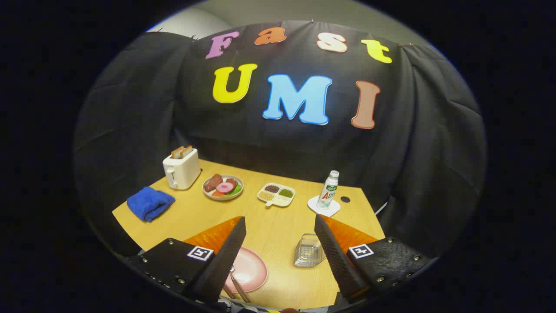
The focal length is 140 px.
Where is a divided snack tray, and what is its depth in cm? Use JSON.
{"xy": [271, 196], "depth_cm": 62.5}
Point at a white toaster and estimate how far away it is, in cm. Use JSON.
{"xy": [182, 168], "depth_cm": 54.2}
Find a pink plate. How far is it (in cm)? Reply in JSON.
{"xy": [253, 265], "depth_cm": 27.5}
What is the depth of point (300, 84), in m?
0.689
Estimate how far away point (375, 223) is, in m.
0.461
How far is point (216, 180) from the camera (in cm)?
66.1
